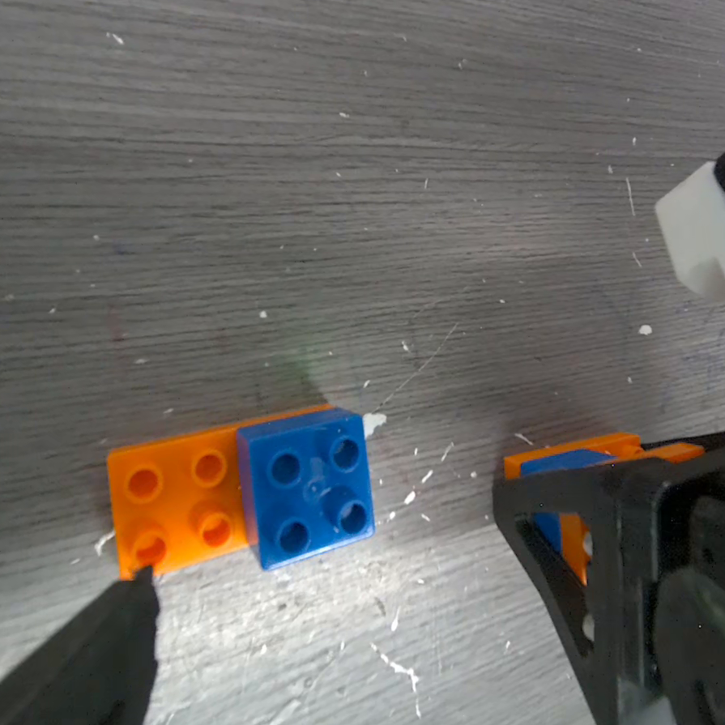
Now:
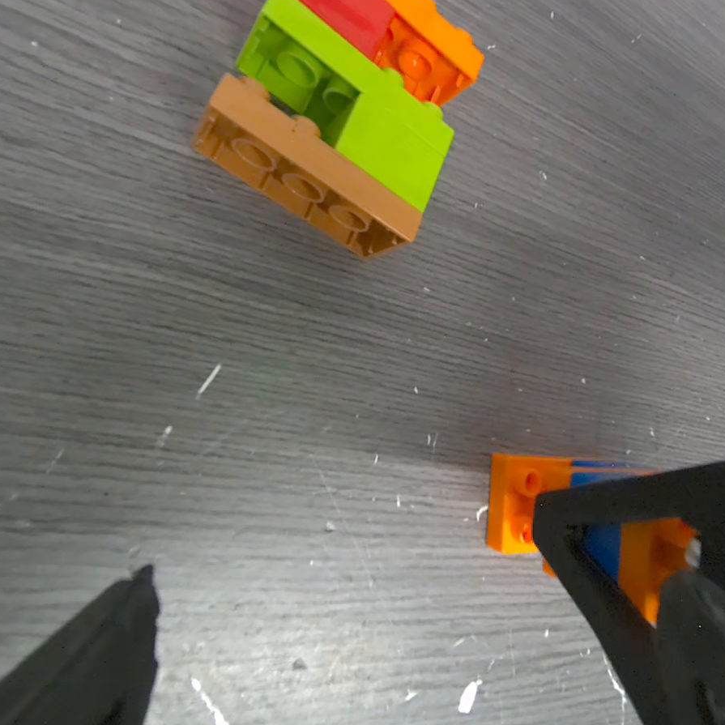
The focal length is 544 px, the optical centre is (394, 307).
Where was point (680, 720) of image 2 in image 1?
on the gripper
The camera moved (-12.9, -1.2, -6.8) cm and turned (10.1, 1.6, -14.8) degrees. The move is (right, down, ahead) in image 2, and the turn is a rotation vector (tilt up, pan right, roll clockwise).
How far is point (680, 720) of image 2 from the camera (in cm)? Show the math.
Match in image 1: it moves with the camera, so can't triangulate
Estimated depth: about 9.0 cm
